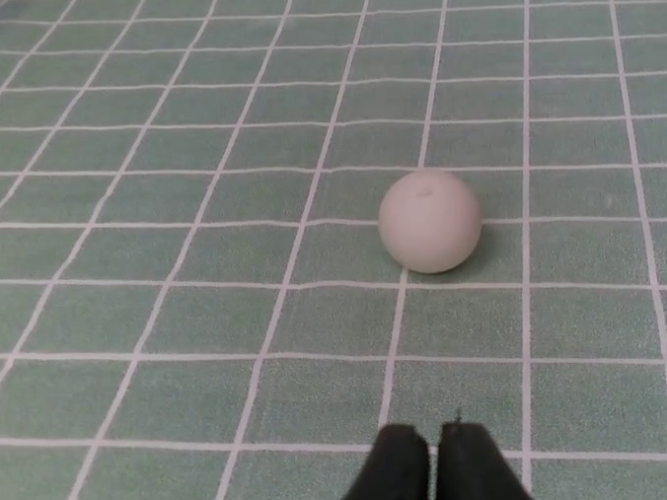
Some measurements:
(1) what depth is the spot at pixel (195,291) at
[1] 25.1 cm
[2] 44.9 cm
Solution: 2
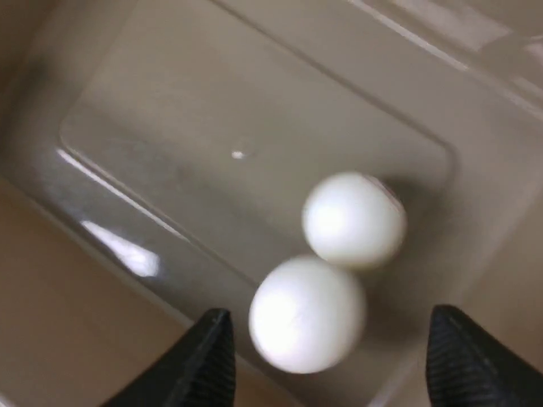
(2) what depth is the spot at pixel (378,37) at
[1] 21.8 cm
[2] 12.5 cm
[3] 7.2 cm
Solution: 1
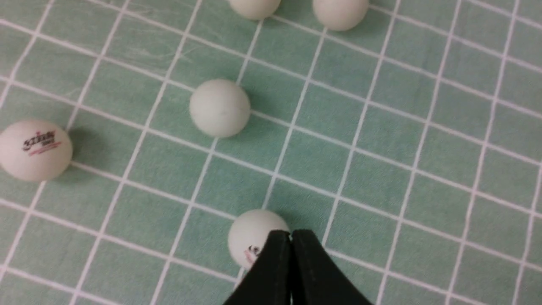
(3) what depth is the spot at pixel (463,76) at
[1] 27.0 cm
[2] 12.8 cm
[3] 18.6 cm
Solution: 1
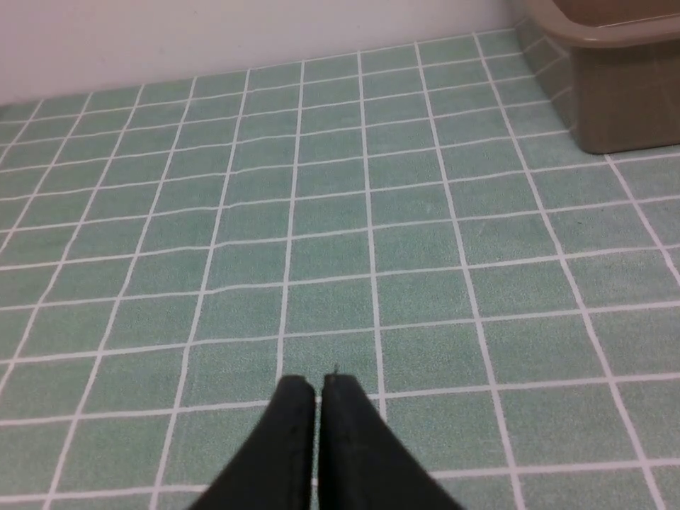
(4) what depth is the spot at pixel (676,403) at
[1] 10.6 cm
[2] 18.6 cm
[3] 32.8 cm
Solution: 3
